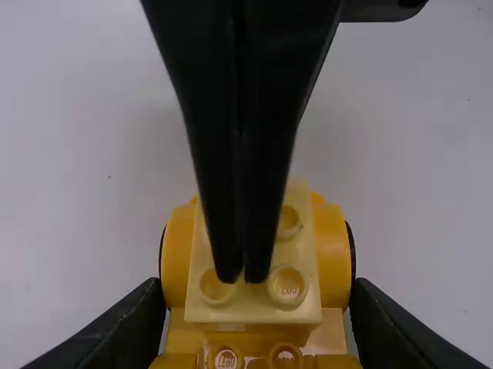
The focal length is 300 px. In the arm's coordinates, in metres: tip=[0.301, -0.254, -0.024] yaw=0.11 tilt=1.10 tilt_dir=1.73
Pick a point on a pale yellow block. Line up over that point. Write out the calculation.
Pale yellow block: at (251, 309)
Spot straight below the gripper: (254, 296)
Error right in the image ≈ 0.001 m
Error up in the image ≈ -0.009 m
Image right, in the arm's axes = (cos(yaw), sin(yaw)) = (cos(0.11), sin(0.11)) = (0.994, 0.110)
Image up, in the arm's axes = (-sin(yaw), cos(yaw)) = (-0.110, 0.994)
Move = error right × image right + error up × image up = 0.001 × (0.994, 0.110) + (-0.009) × (-0.110, 0.994) = (0.002, -0.009) m
New position = tip + move = (0.301, -0.254) + (0.002, -0.009) = (0.303, -0.263) m
Length of the move = √(0.002² + (-0.009)²) = 0.009 m
Lined up already (within 0.02 m)? 0.009 < 0.02, so yes
